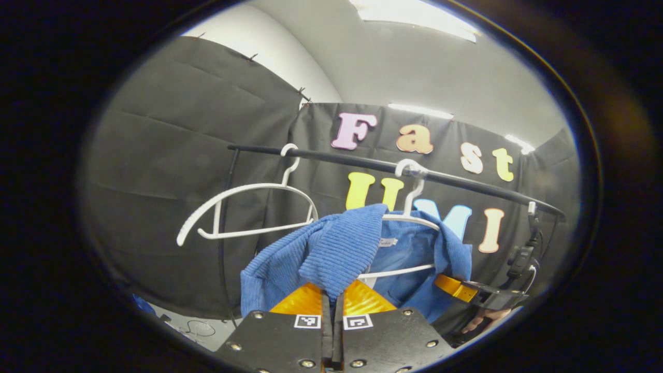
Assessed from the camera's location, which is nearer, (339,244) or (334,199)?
(339,244)

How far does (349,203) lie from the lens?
1.021 m

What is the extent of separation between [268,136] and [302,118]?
1.125 ft

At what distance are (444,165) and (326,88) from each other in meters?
2.117

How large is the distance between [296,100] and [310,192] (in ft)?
3.119

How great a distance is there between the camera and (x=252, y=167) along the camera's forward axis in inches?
38.75

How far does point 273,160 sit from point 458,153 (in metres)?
1.320

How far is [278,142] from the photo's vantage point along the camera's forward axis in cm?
114.8

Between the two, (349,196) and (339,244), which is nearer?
(339,244)

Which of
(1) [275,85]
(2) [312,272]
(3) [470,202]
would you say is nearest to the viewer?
(2) [312,272]

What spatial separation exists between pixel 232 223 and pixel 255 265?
0.929 meters

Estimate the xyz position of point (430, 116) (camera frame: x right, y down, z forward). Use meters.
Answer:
(0.762, -0.628, 0.986)

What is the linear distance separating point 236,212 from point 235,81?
99.8cm

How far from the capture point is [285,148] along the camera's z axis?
12.60 inches

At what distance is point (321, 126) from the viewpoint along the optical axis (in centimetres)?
117.3

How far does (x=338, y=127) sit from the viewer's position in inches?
45.33

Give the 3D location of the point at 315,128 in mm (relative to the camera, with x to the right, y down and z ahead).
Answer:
(-122, -526, 1179)

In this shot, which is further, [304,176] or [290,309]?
[304,176]

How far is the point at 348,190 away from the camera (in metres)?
1.038

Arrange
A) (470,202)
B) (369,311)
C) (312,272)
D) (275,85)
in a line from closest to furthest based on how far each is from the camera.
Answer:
(369,311) < (312,272) < (470,202) < (275,85)

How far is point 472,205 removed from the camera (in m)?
0.762

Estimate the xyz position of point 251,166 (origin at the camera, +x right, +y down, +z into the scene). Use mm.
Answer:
(-517, -166, 977)

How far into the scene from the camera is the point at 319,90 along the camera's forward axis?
1.924m
